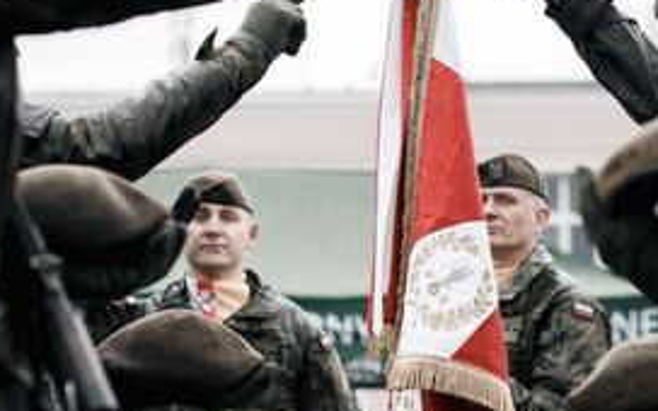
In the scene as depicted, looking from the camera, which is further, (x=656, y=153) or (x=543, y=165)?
(x=543, y=165)

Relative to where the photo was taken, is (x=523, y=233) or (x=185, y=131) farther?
(x=523, y=233)

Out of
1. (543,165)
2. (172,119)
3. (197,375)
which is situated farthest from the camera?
(543,165)

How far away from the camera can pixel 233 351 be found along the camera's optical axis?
19.6ft

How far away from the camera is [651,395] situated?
6267mm

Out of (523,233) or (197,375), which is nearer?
(197,375)

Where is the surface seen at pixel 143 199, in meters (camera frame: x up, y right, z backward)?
(0.01, -0.41, -5.06)

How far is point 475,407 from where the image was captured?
9.29m

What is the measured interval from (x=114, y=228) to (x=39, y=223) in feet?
0.54

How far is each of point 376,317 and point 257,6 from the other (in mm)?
2618

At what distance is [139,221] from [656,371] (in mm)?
1878

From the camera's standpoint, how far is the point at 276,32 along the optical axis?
7199 millimetres

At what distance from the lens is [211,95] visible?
7.11 m

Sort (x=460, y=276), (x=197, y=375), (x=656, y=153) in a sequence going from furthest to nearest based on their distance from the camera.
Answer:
(x=460, y=276), (x=197, y=375), (x=656, y=153)

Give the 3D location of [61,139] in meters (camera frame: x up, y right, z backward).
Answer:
(0.22, -0.89, -7.65)

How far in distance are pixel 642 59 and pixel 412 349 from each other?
6.74ft

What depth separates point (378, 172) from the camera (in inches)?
376

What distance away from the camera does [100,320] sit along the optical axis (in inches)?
363

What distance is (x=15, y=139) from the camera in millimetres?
4646

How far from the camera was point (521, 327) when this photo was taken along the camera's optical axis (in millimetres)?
9882

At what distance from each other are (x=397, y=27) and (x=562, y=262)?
43.4ft

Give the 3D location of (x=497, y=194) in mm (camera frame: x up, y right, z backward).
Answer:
(49, 760, -10349)

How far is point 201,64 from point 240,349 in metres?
1.42
